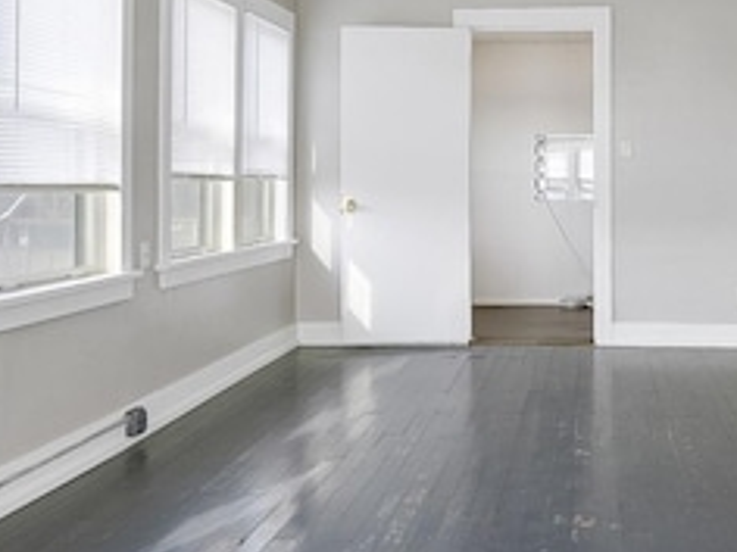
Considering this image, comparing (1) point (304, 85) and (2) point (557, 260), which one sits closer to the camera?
(1) point (304, 85)

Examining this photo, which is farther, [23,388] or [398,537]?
[23,388]

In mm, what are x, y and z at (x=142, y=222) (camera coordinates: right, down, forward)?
(-967, -260, 4098)

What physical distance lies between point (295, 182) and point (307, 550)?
3.44 m

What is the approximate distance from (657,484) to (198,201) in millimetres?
2875

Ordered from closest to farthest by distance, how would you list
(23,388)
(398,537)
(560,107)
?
(398,537) → (23,388) → (560,107)

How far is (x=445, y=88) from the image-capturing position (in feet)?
17.8

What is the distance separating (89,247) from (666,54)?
3604 millimetres

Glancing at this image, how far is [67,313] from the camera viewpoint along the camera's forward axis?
11.8ft

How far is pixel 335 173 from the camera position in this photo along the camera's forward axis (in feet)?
19.0

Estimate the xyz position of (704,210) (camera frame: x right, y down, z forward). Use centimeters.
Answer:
(223, -43, 521)

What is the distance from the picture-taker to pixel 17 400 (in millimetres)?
3339

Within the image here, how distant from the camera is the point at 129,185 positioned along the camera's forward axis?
3963 mm

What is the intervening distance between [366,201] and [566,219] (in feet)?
7.85

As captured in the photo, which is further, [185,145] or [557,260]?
[557,260]

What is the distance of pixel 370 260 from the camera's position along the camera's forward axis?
225 inches

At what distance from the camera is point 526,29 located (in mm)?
5405

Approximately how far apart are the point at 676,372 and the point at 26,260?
10.9 feet

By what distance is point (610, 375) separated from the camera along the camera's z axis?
186 inches

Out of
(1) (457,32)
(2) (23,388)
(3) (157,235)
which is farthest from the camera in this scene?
(1) (457,32)

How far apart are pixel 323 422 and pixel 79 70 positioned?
1.85 metres

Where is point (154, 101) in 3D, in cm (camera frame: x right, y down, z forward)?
(-94, -83, 413)

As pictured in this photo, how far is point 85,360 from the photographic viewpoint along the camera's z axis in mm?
3720
